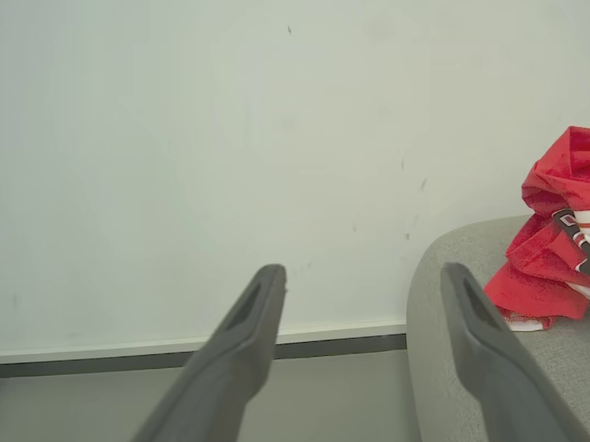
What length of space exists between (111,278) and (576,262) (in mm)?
756

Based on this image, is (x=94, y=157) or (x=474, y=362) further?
(x=94, y=157)

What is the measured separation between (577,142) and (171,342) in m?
0.77

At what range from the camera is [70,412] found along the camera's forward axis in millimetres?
793

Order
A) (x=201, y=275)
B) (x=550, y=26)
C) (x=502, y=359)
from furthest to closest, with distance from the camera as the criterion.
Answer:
(x=201, y=275)
(x=550, y=26)
(x=502, y=359)

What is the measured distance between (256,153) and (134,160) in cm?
19.2

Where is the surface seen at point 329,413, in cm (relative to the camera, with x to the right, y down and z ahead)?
(5.5, 32.9, 65.8)

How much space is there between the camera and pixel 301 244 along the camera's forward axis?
704 millimetres

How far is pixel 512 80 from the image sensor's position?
0.55 meters

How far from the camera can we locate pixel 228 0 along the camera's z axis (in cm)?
59.1

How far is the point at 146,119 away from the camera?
673 mm

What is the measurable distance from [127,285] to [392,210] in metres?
0.50

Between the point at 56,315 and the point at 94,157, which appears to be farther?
the point at 56,315

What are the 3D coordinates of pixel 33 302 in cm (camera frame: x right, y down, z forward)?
(-48.7, 15.6, 84.0)

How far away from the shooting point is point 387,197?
2.123 ft

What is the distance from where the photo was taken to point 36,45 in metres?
0.66

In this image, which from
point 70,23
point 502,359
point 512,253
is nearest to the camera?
point 502,359

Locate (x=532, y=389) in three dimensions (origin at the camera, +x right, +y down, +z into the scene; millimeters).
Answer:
(42, 30, 62)

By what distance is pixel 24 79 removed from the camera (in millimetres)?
682

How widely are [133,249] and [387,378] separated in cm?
50.5

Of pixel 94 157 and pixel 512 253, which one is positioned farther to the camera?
pixel 94 157

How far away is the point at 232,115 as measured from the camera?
2.123 ft

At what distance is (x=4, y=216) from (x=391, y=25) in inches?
27.74
